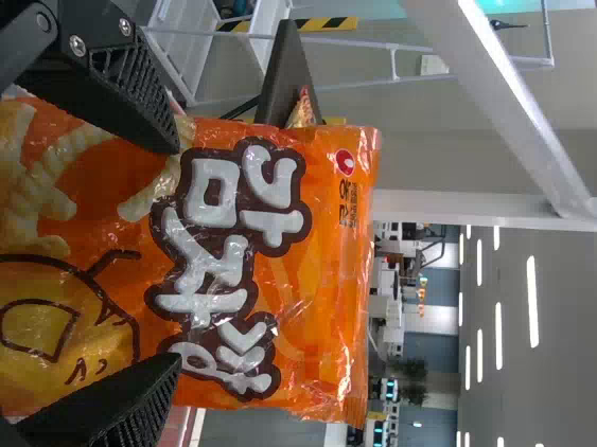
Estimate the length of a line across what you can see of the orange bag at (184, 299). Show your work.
Actual size ≈ 14.0 cm
Endpoints: (181, 406), (190, 116)
Apparent size = √((190 - 181)² + (406 - 116)²) = 290 px
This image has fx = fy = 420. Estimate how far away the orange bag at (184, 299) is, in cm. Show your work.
Distance from the camera = focal length · actual size / apparent size = 420 · 14.0 / 290 = 20.3 cm
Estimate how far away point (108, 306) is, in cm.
16.7
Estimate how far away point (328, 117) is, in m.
1.818
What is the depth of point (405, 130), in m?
1.773
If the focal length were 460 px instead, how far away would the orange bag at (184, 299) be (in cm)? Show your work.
Distance from the camera = focal length · actual size / apparent size = 460 · 14.0 / 290 = 22.2 cm
